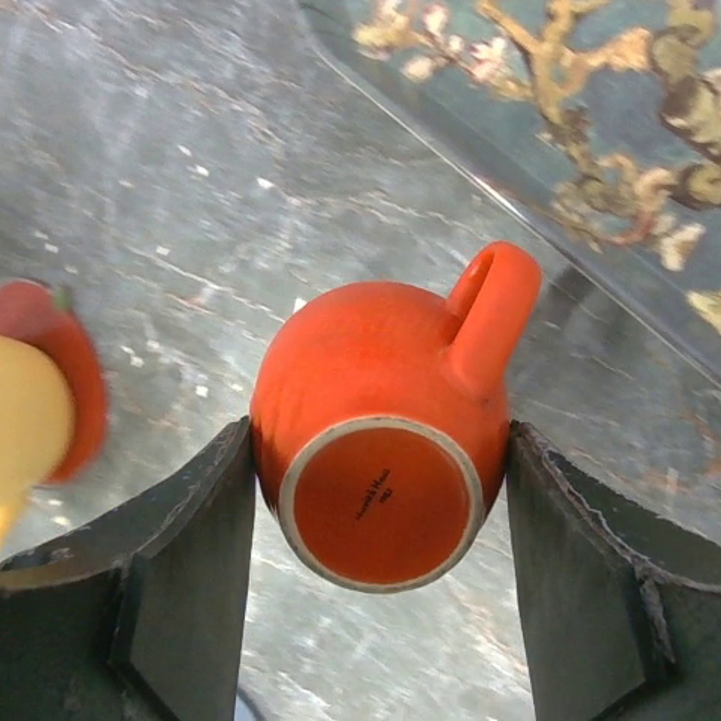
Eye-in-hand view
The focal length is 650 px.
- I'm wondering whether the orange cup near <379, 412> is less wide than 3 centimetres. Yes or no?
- no
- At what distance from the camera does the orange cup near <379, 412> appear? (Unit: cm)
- I'd say 11.6 centimetres.
